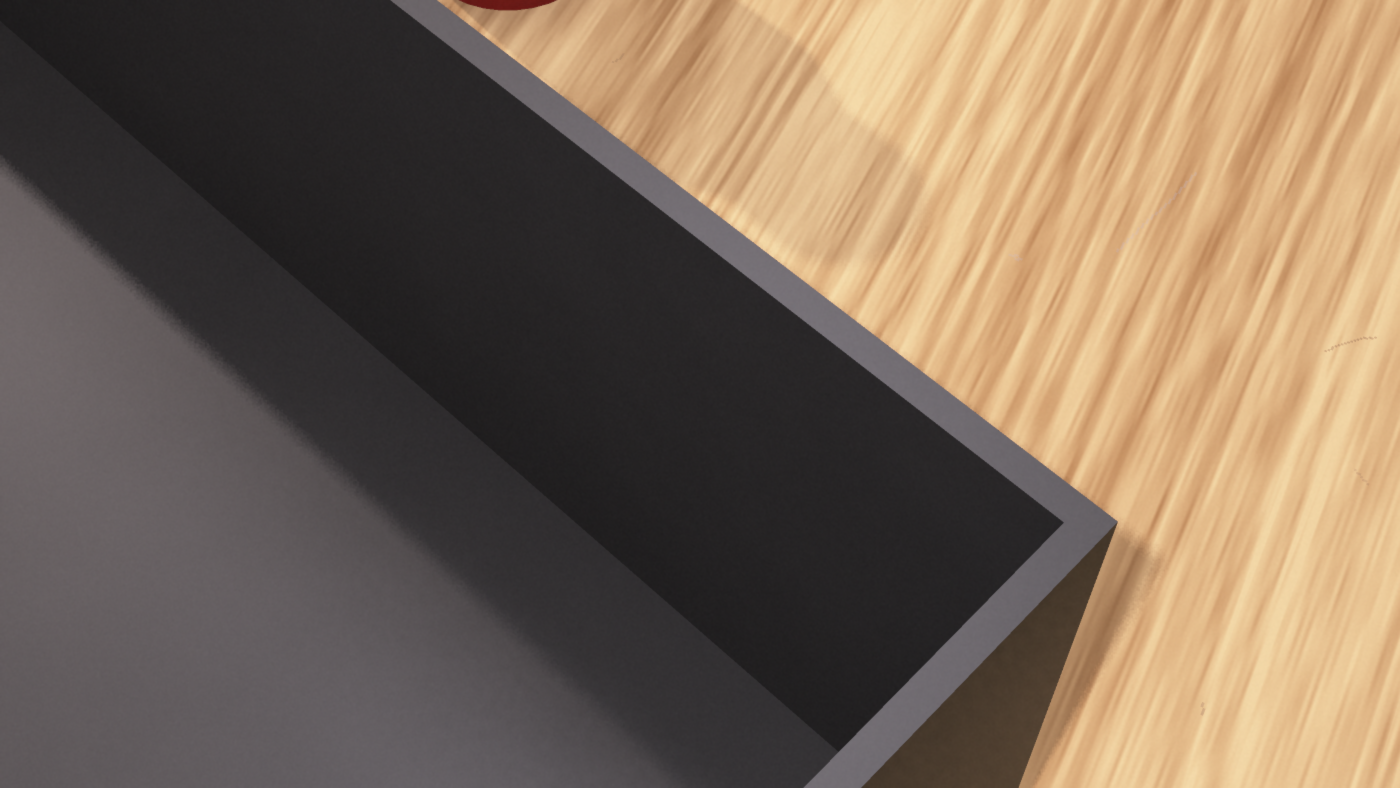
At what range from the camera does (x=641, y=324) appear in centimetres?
29.9

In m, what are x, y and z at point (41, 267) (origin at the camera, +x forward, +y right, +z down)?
(0.409, -0.132, -0.025)

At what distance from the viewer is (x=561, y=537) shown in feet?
1.237

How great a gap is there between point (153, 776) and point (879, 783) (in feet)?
0.543

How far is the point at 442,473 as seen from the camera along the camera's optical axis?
384 millimetres

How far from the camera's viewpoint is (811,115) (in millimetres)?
435

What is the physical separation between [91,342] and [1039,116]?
7.90 inches

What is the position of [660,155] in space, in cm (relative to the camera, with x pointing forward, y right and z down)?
(42.9, -0.8, -5.0)

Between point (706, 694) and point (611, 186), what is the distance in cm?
11.7

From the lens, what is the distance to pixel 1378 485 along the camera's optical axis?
0.387m

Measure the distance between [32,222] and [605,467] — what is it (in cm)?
14.5

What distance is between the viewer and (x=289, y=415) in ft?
1.282

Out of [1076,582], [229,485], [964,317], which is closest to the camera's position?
[1076,582]

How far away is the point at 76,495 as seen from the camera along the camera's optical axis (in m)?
0.381

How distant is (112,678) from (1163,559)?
19.2cm

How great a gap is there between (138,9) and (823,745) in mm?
181

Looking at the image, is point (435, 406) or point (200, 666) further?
point (435, 406)

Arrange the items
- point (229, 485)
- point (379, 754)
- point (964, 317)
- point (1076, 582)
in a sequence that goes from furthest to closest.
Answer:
point (964, 317)
point (229, 485)
point (379, 754)
point (1076, 582)

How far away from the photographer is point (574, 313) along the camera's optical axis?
0.315 meters

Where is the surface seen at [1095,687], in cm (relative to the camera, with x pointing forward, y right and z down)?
(36.5, 7.1, 5.2)

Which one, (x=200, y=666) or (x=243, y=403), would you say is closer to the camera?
(x=200, y=666)

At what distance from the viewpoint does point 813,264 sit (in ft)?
1.359

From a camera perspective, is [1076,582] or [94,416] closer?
[1076,582]
